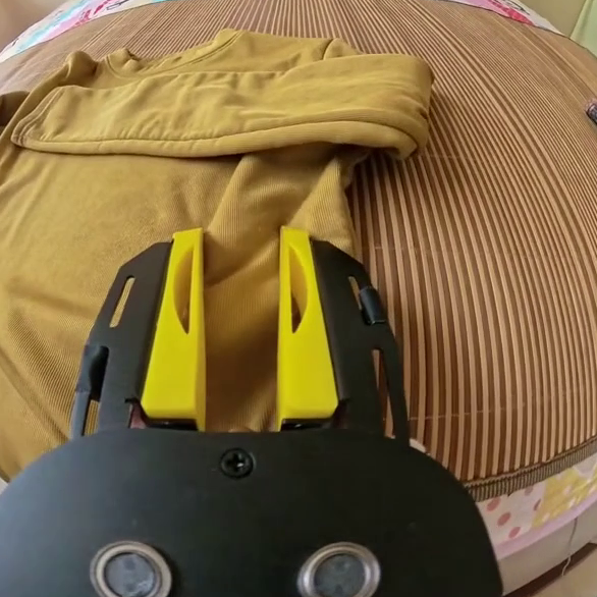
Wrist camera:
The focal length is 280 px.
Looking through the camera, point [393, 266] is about 18.6 centimeters away.
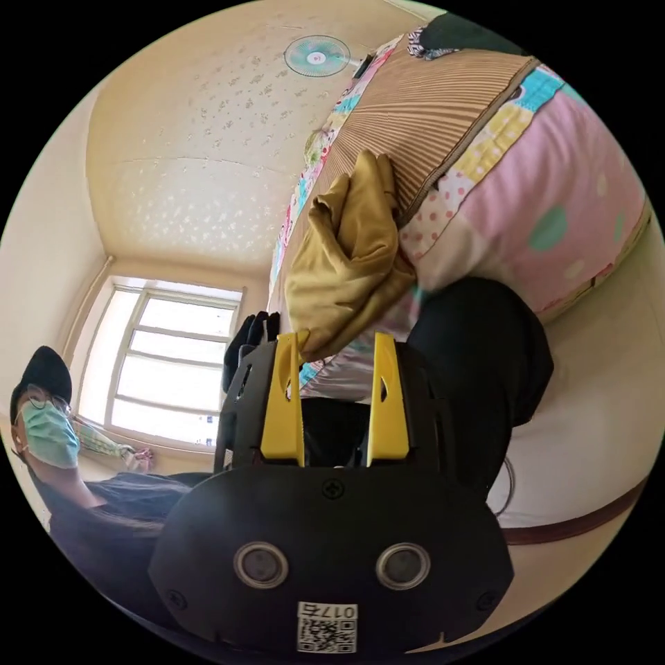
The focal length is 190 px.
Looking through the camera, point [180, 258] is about 203.2 centimeters away.
